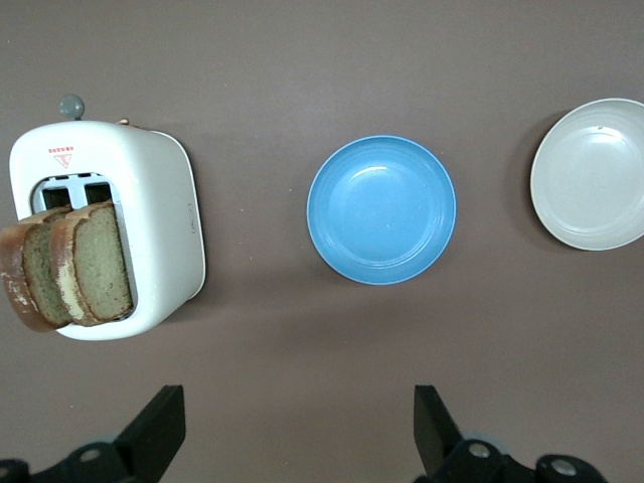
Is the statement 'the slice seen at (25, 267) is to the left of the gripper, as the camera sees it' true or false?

true

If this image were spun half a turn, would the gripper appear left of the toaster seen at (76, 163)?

yes

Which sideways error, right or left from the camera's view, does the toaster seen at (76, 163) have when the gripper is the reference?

left

